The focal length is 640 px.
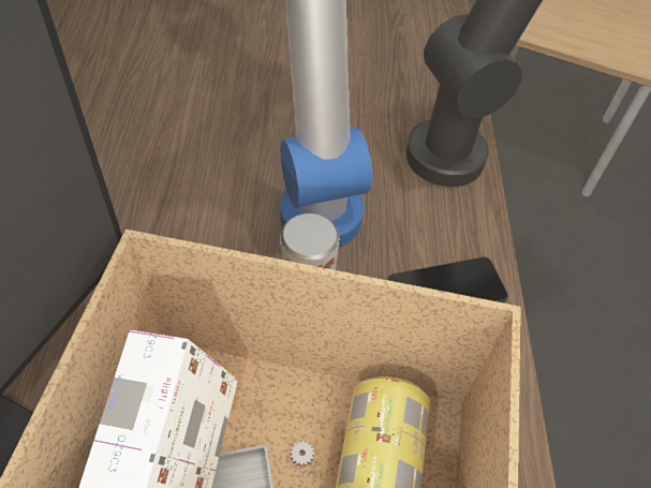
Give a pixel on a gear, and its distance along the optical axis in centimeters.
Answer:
[299, 458], 72.9 centimeters

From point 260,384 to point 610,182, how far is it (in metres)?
1.637

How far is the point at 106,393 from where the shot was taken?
66.3cm

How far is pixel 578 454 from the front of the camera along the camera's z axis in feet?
4.914

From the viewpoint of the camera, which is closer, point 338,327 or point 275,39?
point 338,327

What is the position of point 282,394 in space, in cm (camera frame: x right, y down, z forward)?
(-5.2, 18.3, 78.3)

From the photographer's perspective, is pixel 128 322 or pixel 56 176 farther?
pixel 128 322

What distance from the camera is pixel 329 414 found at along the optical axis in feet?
2.528

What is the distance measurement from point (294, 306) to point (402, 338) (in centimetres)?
12.3

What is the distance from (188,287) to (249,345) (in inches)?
4.90

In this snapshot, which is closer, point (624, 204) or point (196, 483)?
point (196, 483)

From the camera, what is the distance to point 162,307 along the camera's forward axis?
0.749m

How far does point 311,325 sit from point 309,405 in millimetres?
123

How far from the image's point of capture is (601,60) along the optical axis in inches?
65.38

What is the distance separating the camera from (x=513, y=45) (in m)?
0.845

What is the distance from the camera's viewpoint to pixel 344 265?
90.8cm

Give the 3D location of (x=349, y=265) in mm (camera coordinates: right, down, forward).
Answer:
(33, 30, 908)

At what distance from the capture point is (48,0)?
124.8 centimetres
